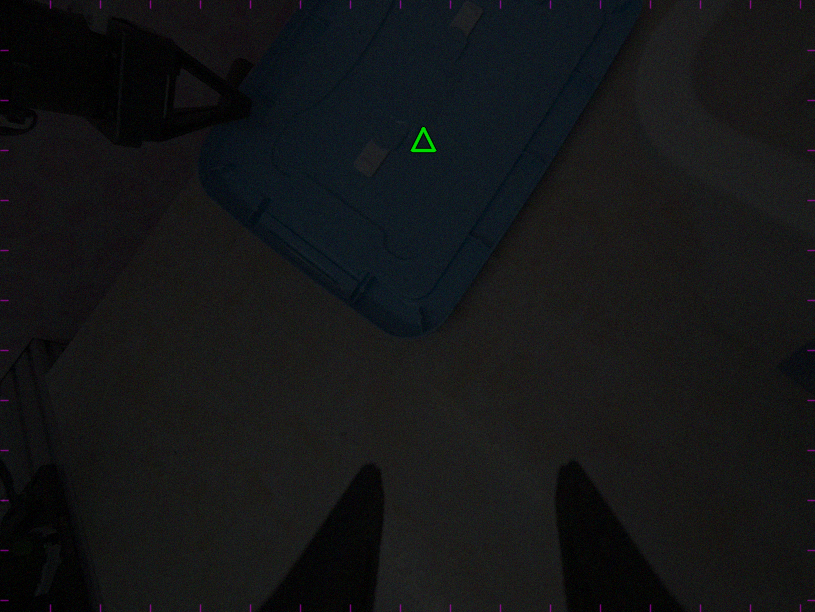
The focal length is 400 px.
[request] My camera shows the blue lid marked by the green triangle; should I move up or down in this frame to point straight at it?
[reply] up
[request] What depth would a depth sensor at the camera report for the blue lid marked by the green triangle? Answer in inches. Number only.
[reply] 12.6
